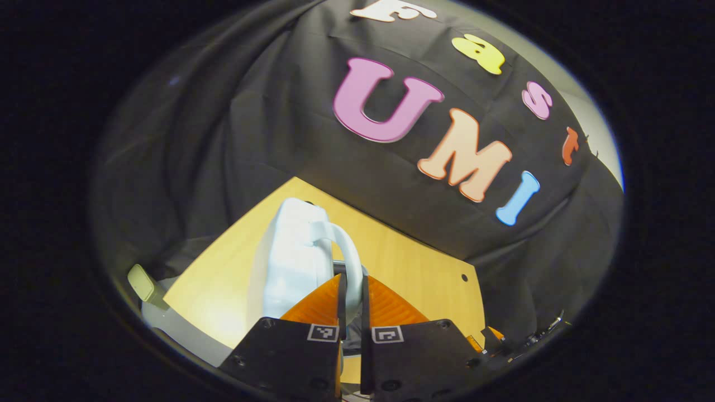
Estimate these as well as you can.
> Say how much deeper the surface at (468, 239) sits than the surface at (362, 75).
Approximately 297 millimeters
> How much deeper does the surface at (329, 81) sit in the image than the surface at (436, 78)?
Approximately 87 millimeters
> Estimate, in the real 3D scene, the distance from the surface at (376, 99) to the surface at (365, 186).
Approximately 375 millimeters
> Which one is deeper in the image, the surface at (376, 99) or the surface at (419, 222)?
The surface at (419, 222)
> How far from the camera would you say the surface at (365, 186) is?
Approximately 701 millimeters
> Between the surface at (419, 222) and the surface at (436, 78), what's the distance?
Approximately 643 millimeters
